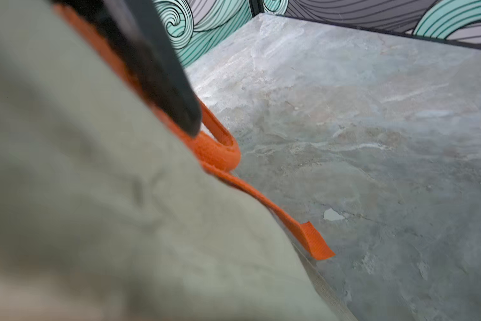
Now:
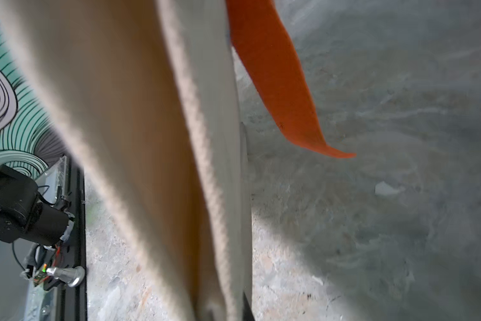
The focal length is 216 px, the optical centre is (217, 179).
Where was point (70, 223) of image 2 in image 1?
hidden
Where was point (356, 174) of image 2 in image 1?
[309, 200]
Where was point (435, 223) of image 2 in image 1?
[371, 247]
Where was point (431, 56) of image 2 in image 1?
[375, 97]
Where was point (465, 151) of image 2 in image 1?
[397, 183]
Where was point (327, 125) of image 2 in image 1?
[287, 153]
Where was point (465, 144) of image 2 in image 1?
[397, 177]
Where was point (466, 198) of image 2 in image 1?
[396, 225]
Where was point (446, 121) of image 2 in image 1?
[383, 156]
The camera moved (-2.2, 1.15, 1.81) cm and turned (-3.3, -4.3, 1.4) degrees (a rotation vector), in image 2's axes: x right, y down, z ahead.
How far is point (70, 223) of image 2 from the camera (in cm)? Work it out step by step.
In image 1: hidden, so can't triangulate
Depth by eye ≈ 40.9 cm
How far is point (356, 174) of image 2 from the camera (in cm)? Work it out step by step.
In image 1: (309, 200)
Lens distortion: small
Without the rotation = (309, 200) rotated by (3.3, 4.3, -1.4) degrees = (329, 185)
Disparity in x = 329 - 356 = -27 px
Pixels from centre = 329 - 217 = 112 px
Depth = (focal length * move right - pixels from centre * move ahead) / disparity = (216 * (-2.2) - 112 * 1.81) / (-27) = (-475.2 - 202.72) / (-27) = -677.92 / (-27) = 25.1 cm
